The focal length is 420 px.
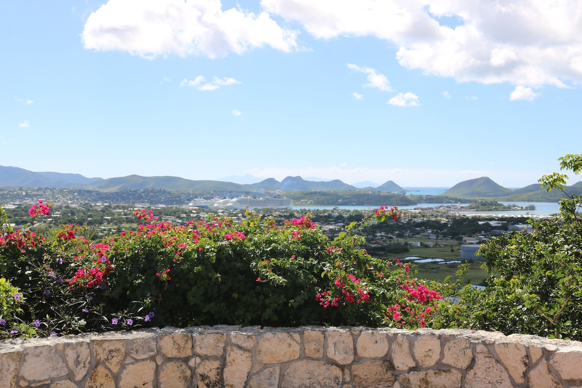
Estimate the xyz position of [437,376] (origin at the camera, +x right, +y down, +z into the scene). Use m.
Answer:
(1.20, 1.49, 3.43)

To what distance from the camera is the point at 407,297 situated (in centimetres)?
430

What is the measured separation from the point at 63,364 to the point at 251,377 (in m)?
1.45

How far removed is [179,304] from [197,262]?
1.45ft

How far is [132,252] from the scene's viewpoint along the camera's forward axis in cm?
373

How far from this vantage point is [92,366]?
3266 mm

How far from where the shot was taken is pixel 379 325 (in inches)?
154

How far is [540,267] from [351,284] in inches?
87.2

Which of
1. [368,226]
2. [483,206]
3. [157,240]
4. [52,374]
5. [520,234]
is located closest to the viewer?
[52,374]

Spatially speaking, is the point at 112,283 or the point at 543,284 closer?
the point at 112,283

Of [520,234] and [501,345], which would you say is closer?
[501,345]

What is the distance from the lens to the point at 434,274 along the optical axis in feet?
32.1

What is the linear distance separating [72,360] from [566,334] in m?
4.26

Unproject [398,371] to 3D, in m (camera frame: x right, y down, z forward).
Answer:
(0.89, 1.47, 3.47)

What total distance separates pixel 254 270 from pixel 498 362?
2102 mm

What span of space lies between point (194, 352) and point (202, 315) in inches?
16.4

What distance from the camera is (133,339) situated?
3.34 m

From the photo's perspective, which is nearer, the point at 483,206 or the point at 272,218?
the point at 272,218

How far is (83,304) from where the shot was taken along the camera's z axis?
358cm

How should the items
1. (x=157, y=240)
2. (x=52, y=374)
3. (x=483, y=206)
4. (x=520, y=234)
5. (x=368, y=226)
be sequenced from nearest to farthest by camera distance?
(x=52, y=374) → (x=157, y=240) → (x=368, y=226) → (x=520, y=234) → (x=483, y=206)

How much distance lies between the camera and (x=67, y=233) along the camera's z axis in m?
4.05

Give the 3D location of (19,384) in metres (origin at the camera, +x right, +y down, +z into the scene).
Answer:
(-2.01, 1.41, 3.10)

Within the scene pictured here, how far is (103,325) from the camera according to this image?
3.56 metres
